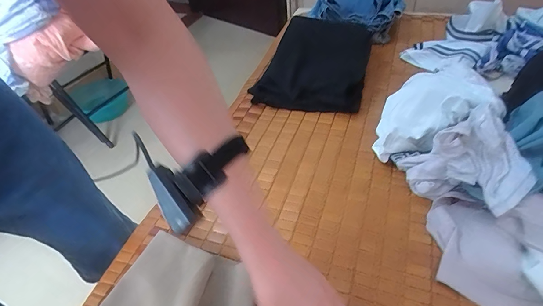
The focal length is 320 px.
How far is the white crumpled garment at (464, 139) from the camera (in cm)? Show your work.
Opposite edges: (401, 86), (519, 203)
Physical span ≈ 29.1 cm
Span in pixels = √((519 - 401)² + (203 - 86)²) = 166 px
Depth = focal length · physical span / span in pixels = 320 · 29.1 / 166 = 56.1 cm
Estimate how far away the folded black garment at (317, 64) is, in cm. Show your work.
Opposite edges: (247, 90), (362, 90)
Physical span ≈ 29.5 cm
Span in pixels = 362 - 247 = 115 px
Depth = focal length · physical span / span in pixels = 320 · 29.5 / 115 = 82.1 cm
